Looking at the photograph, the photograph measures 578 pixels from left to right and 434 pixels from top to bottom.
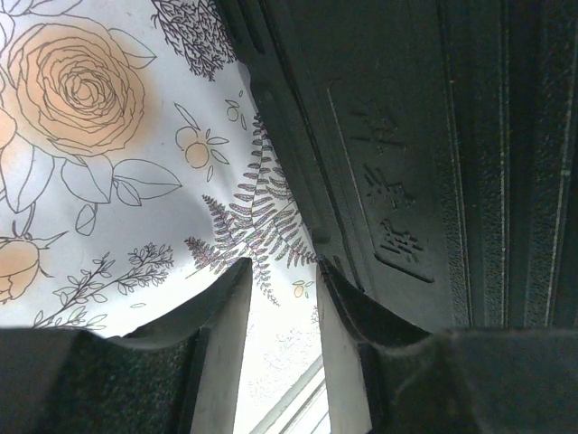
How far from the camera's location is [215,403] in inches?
3.10

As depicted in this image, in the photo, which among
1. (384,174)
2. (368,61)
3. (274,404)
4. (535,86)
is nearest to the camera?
(535,86)

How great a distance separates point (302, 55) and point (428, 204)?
0.199 ft

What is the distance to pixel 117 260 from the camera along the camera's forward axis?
0.123 meters

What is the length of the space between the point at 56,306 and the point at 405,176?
0.387ft

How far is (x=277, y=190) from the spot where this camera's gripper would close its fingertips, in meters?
0.043

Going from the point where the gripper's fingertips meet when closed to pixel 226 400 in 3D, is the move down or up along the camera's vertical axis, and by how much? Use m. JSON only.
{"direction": "down", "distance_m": 0.029}

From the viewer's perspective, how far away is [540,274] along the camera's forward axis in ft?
0.307

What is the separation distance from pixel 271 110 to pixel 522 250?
101mm

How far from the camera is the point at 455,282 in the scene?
4.83 inches

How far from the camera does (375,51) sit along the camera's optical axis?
3.48 inches

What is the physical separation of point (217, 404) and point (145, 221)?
2.88 inches

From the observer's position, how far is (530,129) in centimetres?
7.2

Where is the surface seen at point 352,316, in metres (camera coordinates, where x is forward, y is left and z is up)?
(0.085, -0.015, -0.023)

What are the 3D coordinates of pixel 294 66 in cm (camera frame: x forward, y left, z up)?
(11.5, -0.1, 5.1)

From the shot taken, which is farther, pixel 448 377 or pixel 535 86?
pixel 535 86

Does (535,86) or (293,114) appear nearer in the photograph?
(535,86)

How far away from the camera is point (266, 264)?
7.05 inches

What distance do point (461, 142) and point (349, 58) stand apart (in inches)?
1.48

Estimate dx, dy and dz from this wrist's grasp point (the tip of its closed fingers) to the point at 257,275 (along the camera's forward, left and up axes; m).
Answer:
(0.026, 0.013, -0.008)

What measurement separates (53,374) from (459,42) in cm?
8.6

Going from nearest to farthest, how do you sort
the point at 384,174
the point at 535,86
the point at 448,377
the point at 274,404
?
the point at 448,377, the point at 535,86, the point at 384,174, the point at 274,404

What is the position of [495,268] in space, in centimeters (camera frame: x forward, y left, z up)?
(10.4, -6.1, -1.4)

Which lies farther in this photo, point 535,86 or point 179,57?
point 179,57

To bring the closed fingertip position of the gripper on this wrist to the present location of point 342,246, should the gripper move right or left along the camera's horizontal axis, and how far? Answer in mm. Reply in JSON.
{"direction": "right", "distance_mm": 29}

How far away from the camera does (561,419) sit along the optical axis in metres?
0.029

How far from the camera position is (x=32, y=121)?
9.9cm
